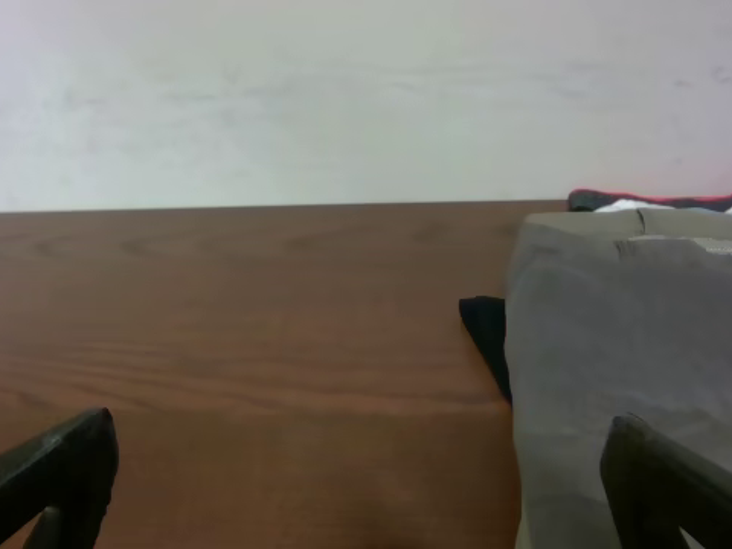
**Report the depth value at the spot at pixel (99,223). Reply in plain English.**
The depth at the spot at pixel (99,223) is 616 millimetres.

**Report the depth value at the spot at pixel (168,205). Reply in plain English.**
The depth at the spot at pixel (168,205) is 643 millimetres.

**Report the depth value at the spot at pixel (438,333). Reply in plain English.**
The depth at the spot at pixel (438,333) is 390 millimetres.

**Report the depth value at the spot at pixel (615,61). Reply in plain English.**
The depth at the spot at pixel (615,61) is 507 millimetres.

